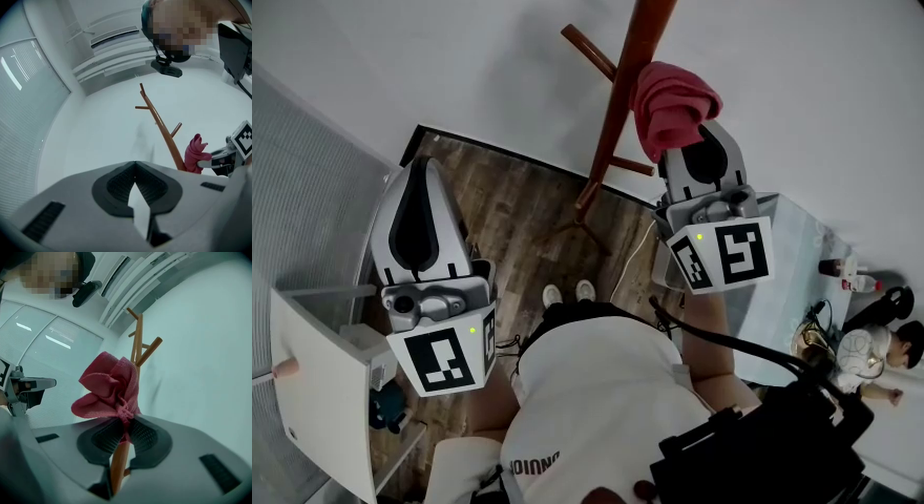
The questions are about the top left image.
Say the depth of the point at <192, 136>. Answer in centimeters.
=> 42.1 centimeters
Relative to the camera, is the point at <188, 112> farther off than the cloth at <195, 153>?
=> yes
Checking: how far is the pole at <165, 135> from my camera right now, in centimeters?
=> 25.4 centimeters
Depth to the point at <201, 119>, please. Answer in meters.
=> 0.451 meters
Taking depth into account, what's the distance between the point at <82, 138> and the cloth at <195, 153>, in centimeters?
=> 86.9 centimeters
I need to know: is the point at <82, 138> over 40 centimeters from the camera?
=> yes
